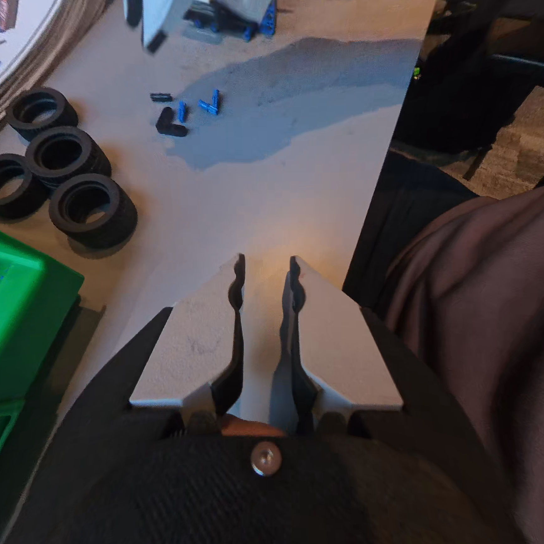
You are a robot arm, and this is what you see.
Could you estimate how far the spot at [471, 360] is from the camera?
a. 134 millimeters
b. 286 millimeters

a

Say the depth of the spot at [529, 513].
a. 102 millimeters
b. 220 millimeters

a

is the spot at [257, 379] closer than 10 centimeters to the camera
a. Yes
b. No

b

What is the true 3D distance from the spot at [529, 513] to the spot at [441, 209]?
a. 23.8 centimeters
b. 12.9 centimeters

a

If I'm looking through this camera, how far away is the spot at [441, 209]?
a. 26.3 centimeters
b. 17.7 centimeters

a

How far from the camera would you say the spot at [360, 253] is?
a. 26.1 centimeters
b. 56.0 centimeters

a

